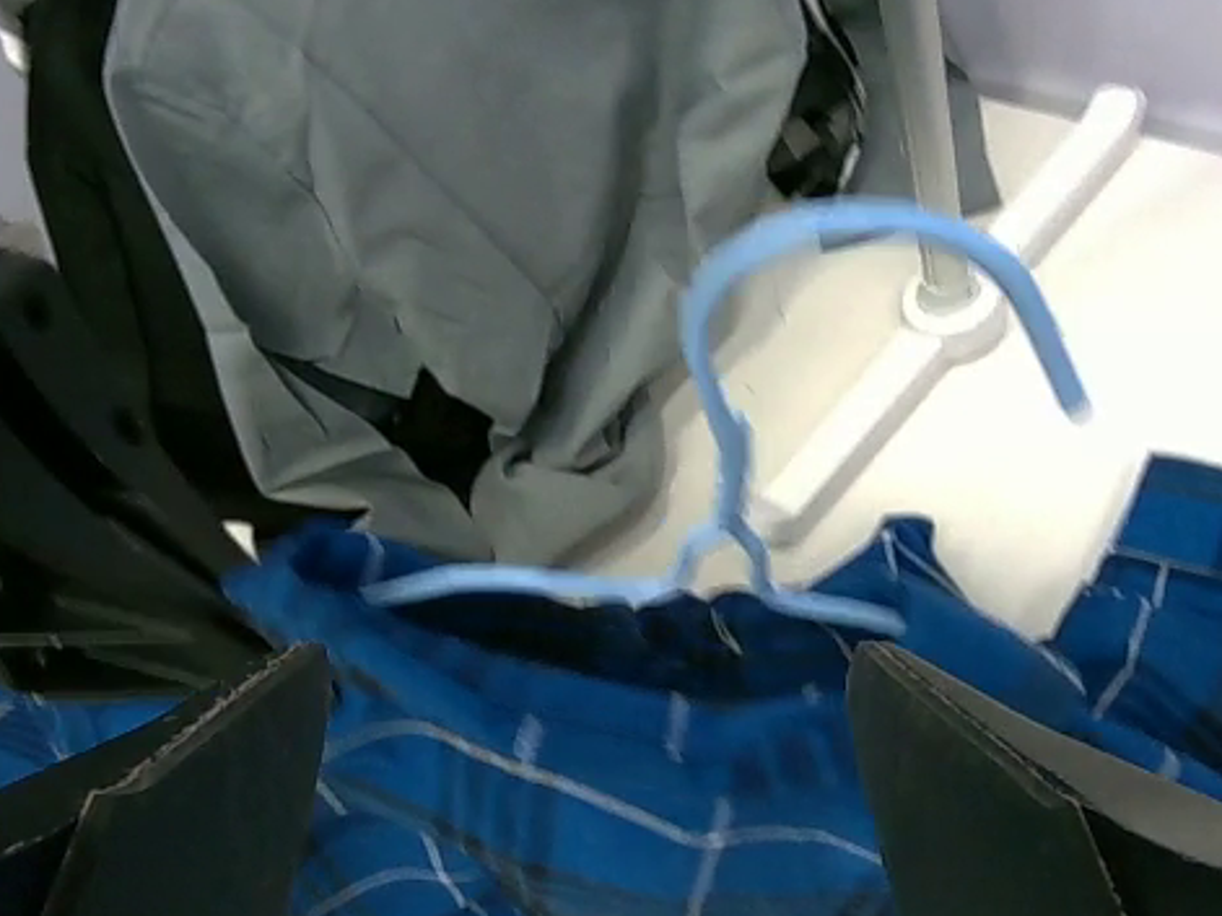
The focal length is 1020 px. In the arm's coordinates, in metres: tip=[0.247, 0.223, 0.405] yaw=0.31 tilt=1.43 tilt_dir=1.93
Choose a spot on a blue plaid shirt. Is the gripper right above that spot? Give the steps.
Blue plaid shirt: at (598, 847)
Going straight down, the gripper lands at: (683, 781)
Gap right in the picture ≈ -0.022 m
Gap up in the picture ≈ -0.007 m
Picture right, in the arm's axes = (cos(yaw), sin(yaw)) = (cos(0.31), sin(0.31)) = (0.952, 0.305)
Picture up, in the arm's axes = (-sin(yaw), cos(yaw)) = (-0.305, 0.952)
Move = gap right × picture right + gap up × picture up = -0.022 × (0.952, 0.305) + (-0.007) × (-0.305, 0.952) = (-0.019, -0.013) m
Goal = tip + move = (0.247, 0.223) + (-0.019, -0.013) = (0.228, 0.210) m
Distance to move = √((-0.019)² + (-0.013)²) = 0.023 m
Lined up (within 0.02 m)? 0.023 ≥ 0.02, so no
